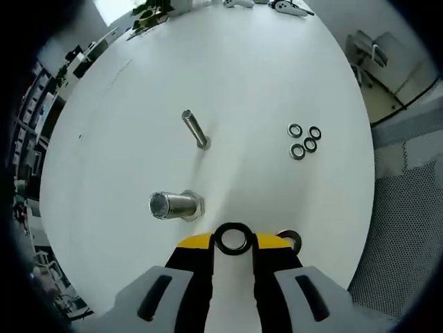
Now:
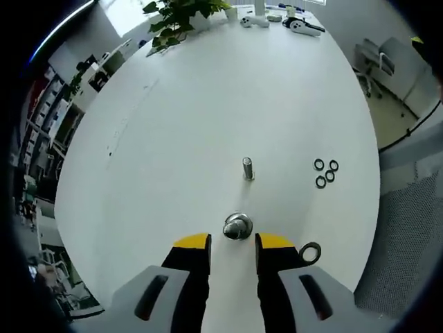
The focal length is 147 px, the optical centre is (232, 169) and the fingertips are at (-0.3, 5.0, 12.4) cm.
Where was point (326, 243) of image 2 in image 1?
[306, 229]
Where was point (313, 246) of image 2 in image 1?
[291, 236]
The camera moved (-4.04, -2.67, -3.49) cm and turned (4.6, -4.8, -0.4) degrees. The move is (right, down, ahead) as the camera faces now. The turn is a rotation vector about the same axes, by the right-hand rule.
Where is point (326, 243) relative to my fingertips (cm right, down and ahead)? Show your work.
Same point in image 1: (306, 229)
Lens distortion: too large to triangulate
Depth by eye ~ 15.9 cm
Right of the camera ~ 13.6 cm
Down from the camera ~ 10.6 cm
Offset = (right, down, depth) - fingertips = (13.6, 10.6, 15.9) - (-0.3, 5.0, 12.4) = (13.9, 5.6, 3.5) cm
Between the fingers? no
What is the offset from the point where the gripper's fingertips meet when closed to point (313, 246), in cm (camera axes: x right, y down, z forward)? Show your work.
Same point in image 1: (291, 236)
Lens distortion: too large to triangulate
Depth by eye ~ 16.1 cm
Right of the camera ~ 11.4 cm
Down from the camera ~ 10.8 cm
Offset = (right, down, depth) - fingertips = (11.4, 10.8, 16.1) - (-0.3, 5.0, 12.4) = (11.7, 5.8, 3.7) cm
Between the fingers? no
